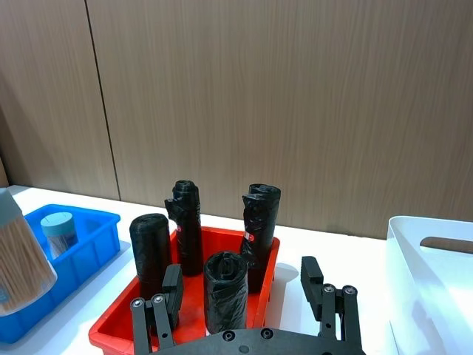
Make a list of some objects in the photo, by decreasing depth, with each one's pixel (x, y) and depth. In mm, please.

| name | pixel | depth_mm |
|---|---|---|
| blue plastic tray | [97, 231] | 491 |
| white plastic basket | [431, 292] | 440 |
| black garbage bag roll | [184, 207] | 436 |
| black garbage bag roll | [261, 203] | 404 |
| red plastic tray | [112, 332] | 327 |
| black garbage bag roll | [149, 233] | 324 |
| black garbage bag roll | [225, 283] | 240 |
| toothpick container | [26, 274] | 206 |

